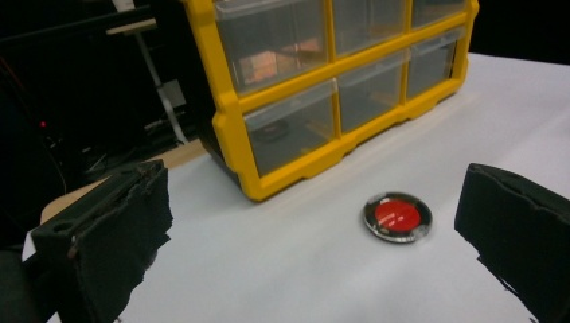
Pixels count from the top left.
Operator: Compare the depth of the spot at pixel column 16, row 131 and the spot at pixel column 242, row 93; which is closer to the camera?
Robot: spot at pixel column 242, row 93
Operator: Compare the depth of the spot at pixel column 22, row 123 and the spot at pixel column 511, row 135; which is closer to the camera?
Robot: spot at pixel column 511, row 135
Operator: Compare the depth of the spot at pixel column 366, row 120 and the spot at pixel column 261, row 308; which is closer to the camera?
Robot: spot at pixel column 261, row 308
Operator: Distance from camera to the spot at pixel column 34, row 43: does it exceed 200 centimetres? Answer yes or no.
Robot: no
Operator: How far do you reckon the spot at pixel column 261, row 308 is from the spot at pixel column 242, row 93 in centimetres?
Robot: 18.4
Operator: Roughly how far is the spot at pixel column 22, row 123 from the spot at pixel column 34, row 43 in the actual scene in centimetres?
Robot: 40.1
